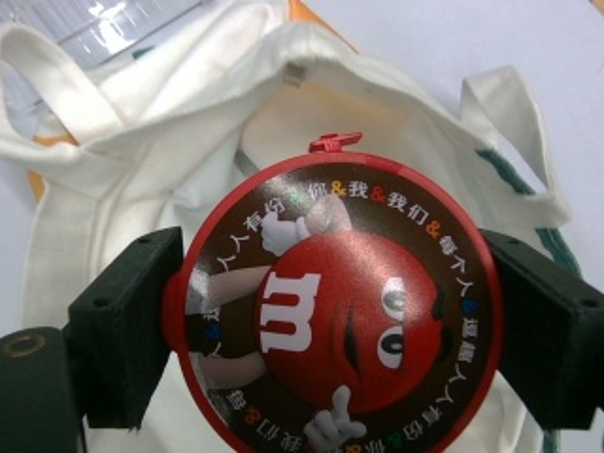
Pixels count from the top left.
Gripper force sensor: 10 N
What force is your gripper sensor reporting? My gripper force sensor reads 10 N.
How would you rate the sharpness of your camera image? Slightly soft and grainy
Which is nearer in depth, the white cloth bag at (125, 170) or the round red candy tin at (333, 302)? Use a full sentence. In the comparison between the white cloth bag at (125, 170) and the round red candy tin at (333, 302), the closer to the camera is the round red candy tin.
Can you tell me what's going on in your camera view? My black gripper is holding a round red container with a cartoon candy character on it, above an open white cloth bag.
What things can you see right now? Round red container, white cloth bag, black gripper fingers, clear plastic item, something orange, pale surface
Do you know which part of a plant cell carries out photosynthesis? Photosynthesis takes place in the chloroplasts.
